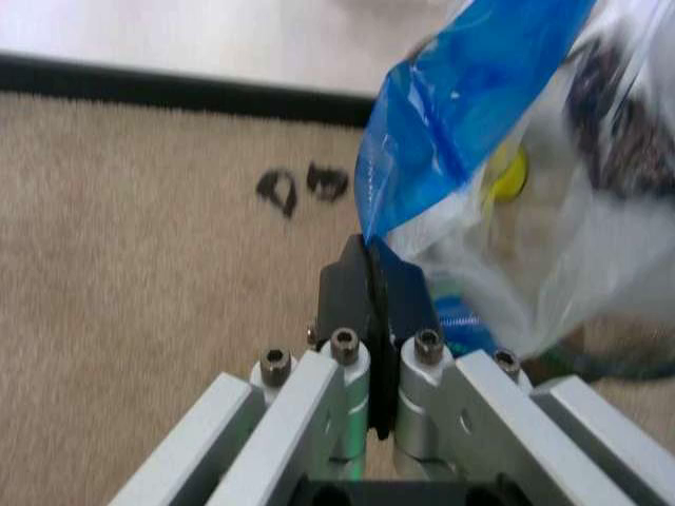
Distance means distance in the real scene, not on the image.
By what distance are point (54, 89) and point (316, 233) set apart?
1.387 feet

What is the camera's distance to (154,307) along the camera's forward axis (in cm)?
40.6

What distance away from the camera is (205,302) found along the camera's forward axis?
422mm

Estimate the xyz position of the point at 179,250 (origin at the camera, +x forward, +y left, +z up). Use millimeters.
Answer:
(445, 205, 4)

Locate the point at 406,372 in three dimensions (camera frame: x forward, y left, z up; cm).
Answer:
(8.7, -1.8, -2.3)

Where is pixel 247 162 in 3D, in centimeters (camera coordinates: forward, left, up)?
(52.9, 13.9, 10.6)

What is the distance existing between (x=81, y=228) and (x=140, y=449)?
23.3 cm

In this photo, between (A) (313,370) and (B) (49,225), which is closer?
(A) (313,370)

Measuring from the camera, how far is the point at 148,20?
45.7 centimetres

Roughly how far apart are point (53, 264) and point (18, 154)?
0.508ft

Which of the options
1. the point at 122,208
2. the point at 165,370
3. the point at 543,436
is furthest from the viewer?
the point at 122,208

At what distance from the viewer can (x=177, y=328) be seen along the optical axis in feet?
1.31

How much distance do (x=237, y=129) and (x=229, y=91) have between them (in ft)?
0.15

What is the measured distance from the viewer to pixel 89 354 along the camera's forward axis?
0.37m

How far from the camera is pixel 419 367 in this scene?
85mm

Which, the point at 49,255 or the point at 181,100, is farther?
the point at 181,100

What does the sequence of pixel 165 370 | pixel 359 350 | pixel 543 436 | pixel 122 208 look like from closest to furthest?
pixel 543 436
pixel 359 350
pixel 165 370
pixel 122 208

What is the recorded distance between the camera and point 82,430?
33.6 centimetres

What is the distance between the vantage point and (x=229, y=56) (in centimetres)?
50.2

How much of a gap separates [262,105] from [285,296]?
0.25 meters

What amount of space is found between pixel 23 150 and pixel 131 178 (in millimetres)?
144

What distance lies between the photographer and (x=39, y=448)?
0.32m

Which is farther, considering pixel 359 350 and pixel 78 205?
pixel 78 205
